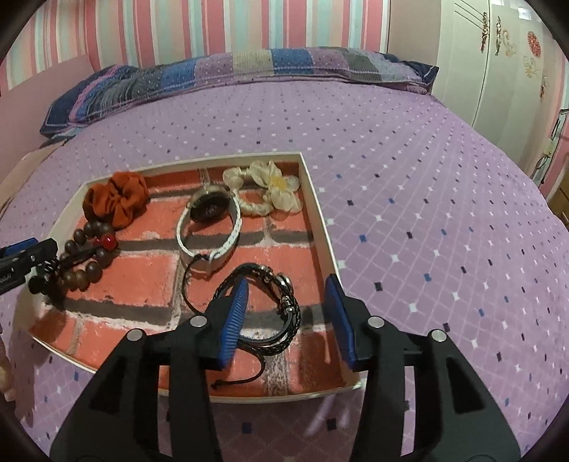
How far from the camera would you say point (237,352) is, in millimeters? 131mm
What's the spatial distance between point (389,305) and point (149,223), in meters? 0.250m
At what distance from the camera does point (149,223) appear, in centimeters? 21.4cm
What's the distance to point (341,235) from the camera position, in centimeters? 20.1cm
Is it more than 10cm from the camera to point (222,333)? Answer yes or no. no
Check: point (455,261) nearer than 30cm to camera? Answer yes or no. yes
